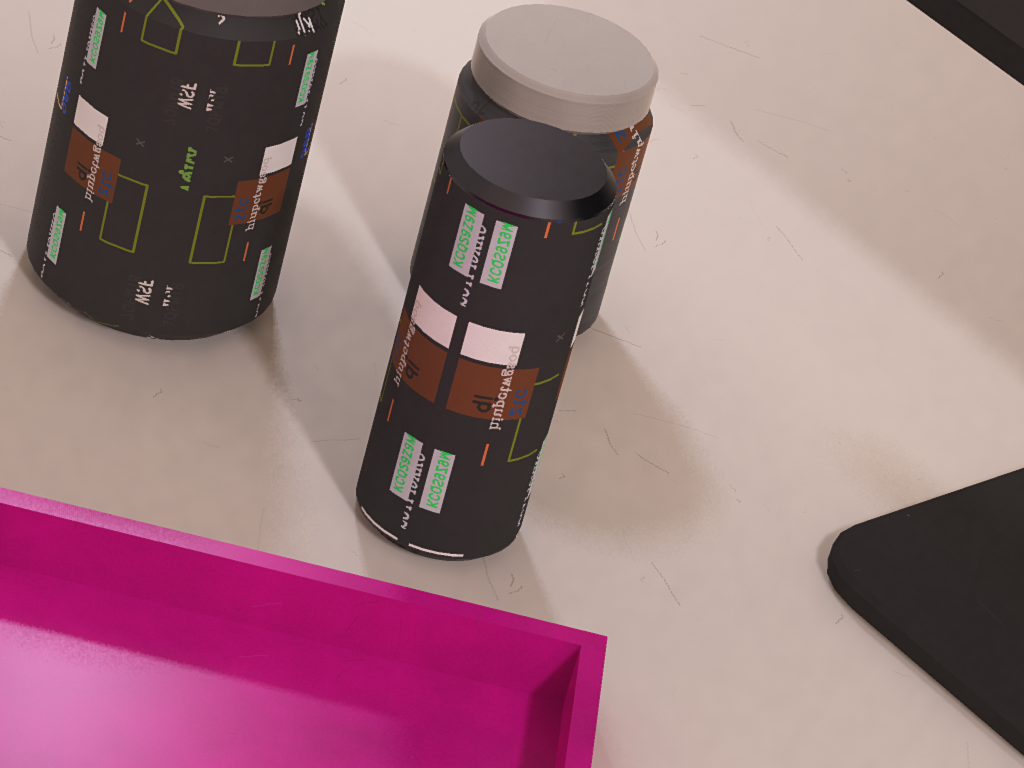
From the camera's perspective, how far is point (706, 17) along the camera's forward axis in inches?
64.29

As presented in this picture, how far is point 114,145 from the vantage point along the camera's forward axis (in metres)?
1.319

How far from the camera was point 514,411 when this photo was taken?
1263mm

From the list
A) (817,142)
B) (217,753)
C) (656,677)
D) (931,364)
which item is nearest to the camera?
(217,753)

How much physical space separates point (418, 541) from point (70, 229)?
15.9 cm

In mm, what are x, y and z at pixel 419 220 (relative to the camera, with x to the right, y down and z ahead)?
(-32, -57, 1459)

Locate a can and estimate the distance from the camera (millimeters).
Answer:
(484, 337), 1246 millimeters

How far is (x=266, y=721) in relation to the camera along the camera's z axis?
47.49 inches

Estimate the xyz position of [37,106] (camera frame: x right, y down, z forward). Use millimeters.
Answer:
(-166, -97, 1463)

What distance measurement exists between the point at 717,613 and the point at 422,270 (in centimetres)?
14.9

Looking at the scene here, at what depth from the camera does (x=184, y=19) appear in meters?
1.291

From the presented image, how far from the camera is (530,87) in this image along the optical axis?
4.428 ft

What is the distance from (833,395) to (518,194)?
238mm

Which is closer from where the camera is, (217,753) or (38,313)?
(217,753)

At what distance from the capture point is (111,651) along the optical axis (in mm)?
1216

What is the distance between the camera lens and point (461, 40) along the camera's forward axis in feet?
5.158

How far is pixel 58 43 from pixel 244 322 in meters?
0.185

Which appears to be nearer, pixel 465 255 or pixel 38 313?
pixel 465 255
